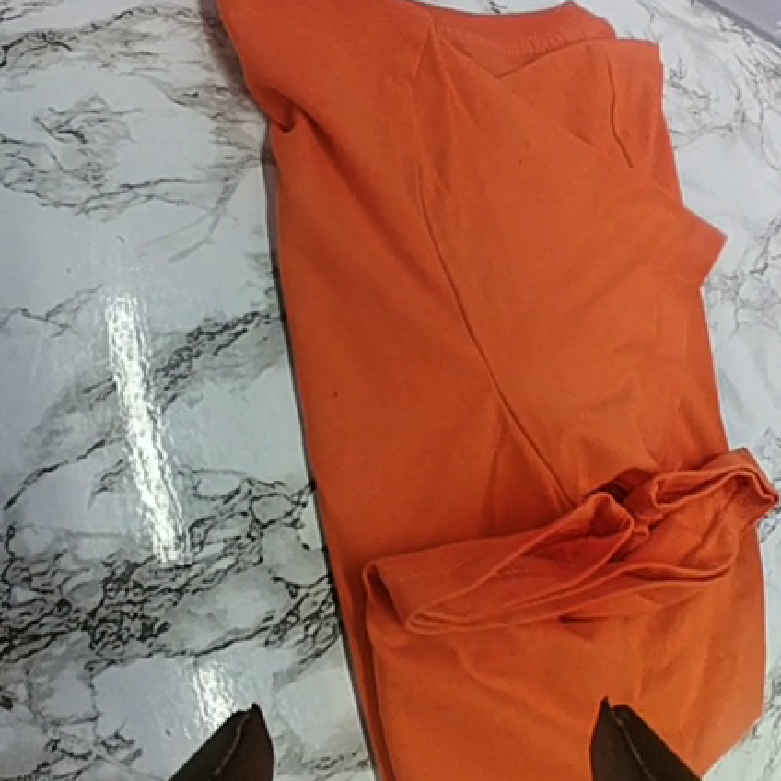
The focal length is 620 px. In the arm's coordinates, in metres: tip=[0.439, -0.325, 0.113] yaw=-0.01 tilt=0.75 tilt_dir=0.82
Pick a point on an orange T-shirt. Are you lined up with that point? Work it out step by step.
Orange T-shirt: at (544, 509)
Where the gripper would land if it went straight down: (255, 622)
Error right in the picture ~ 0.099 m
Error up in the picture ~ 0.032 m
Picture right, in the arm's axes = (cos(yaw), sin(yaw)) = (cos(-0.01), sin(-0.01)) = (1.000, -0.010)
Picture up, in the arm's axes = (-sin(yaw), cos(yaw)) = (0.010, 1.000)
Move = error right * picture right + error up * picture up = 0.099 * (1.000, -0.010) + 0.032 * (0.010, 1.000) = (0.099, 0.031) m
New position = tip + move = (0.439, -0.325) + (0.099, 0.031) = (0.538, -0.294) m
Length of the move = sqrt(0.099**2 + 0.031**2) = 0.104 m
Lined up (within 0.02 m)? 0.104 >= 0.02, so no
